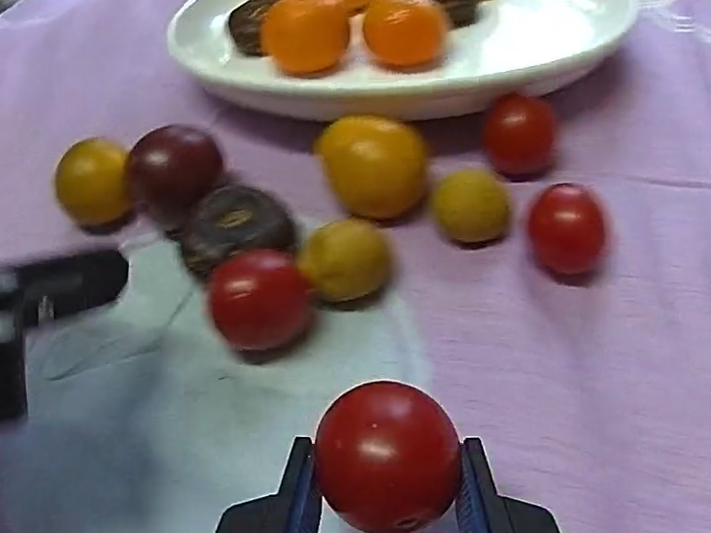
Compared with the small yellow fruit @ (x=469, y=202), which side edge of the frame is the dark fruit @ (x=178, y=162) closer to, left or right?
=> left
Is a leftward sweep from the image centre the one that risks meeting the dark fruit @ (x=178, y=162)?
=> yes
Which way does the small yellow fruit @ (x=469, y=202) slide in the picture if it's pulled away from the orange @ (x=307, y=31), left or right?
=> right
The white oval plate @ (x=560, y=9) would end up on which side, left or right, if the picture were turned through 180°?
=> left
